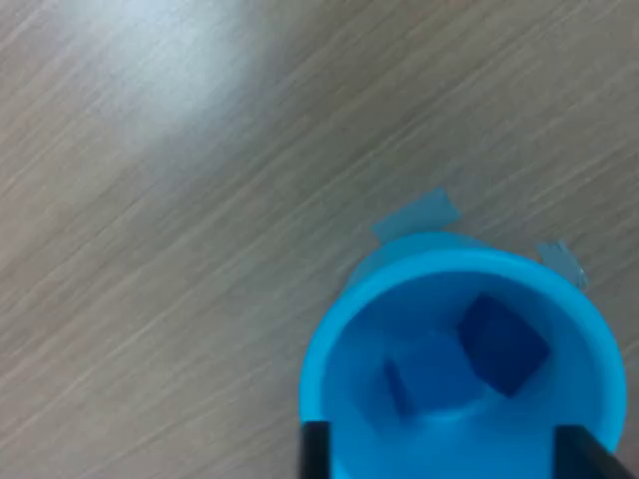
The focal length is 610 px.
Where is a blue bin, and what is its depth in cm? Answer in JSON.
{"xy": [409, 293], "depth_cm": 25.4}
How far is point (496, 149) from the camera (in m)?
0.246
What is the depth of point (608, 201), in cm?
24.8
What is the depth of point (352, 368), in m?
0.245
